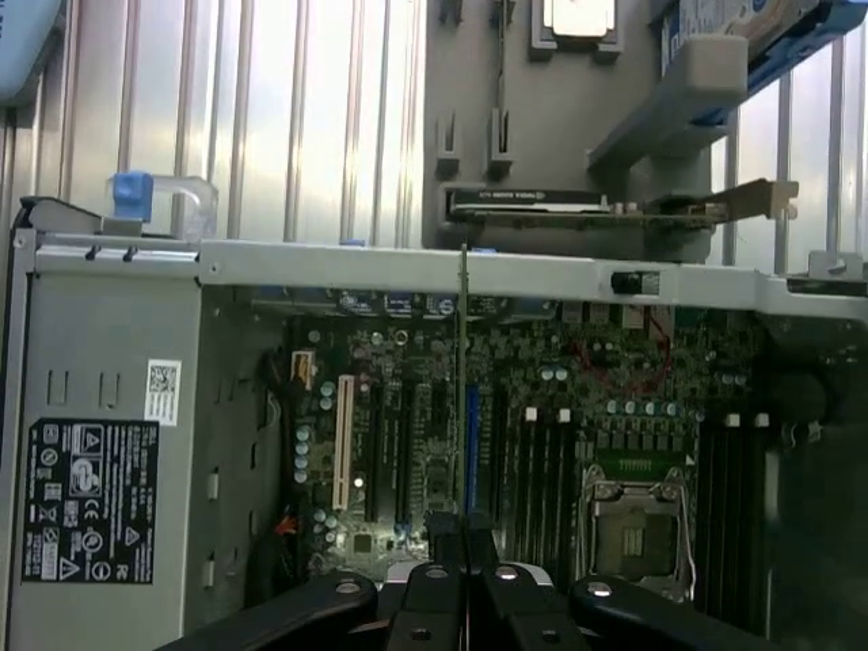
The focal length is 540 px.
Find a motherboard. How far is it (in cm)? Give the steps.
Position in the image: (589, 400)
Opposite edges: (291, 428), (698, 455)
Size in pixels = √((698 − 291)² + (455 − 428)²) = 408 px
Real size ≈ 27.7 cm
Distance from the camera = focal length × real size / size in pixels = 540 × 27.7 / 408 = 36.7 cm
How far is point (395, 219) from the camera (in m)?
0.379
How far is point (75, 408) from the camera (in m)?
0.207
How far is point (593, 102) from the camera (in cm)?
37.9
